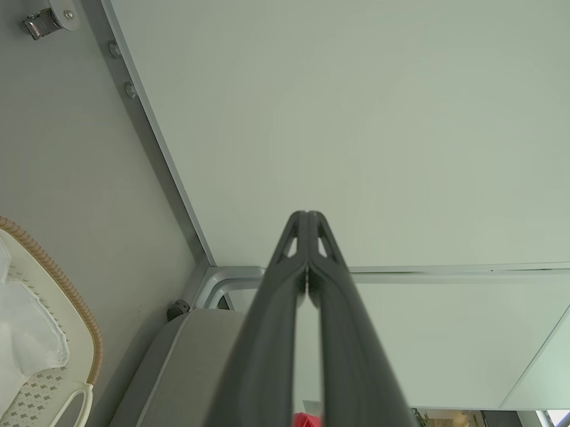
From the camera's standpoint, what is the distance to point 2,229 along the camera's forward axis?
31.5 centimetres

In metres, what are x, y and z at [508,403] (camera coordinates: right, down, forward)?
(1.033, 0.884, 1.265)

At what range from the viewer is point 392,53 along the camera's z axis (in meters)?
0.516

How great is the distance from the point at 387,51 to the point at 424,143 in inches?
8.34

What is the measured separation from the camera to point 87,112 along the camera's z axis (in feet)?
1.932

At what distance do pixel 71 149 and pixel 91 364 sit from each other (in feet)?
1.264

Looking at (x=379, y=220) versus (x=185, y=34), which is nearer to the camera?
(x=185, y=34)

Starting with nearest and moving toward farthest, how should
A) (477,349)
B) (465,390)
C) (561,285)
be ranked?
(561,285) → (477,349) → (465,390)

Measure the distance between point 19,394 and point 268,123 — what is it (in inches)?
24.10

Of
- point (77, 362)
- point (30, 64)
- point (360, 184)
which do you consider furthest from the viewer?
point (360, 184)

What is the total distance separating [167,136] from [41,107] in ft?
0.807

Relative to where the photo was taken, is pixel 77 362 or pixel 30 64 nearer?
pixel 77 362

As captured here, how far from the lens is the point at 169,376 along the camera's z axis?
0.609 meters

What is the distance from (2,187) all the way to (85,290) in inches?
9.41

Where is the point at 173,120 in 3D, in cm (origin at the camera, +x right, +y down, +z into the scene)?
(-25.5, -21.6, 67.0)

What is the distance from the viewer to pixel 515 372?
111.5cm

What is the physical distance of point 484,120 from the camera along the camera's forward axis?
55.9cm

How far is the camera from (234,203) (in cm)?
79.8

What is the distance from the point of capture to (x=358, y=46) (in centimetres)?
52.0

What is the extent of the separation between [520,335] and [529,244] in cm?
45.6

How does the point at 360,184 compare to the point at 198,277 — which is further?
the point at 198,277

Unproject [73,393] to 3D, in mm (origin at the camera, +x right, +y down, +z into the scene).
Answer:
(-284, 243, 396)

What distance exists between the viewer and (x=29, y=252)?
34.4 centimetres
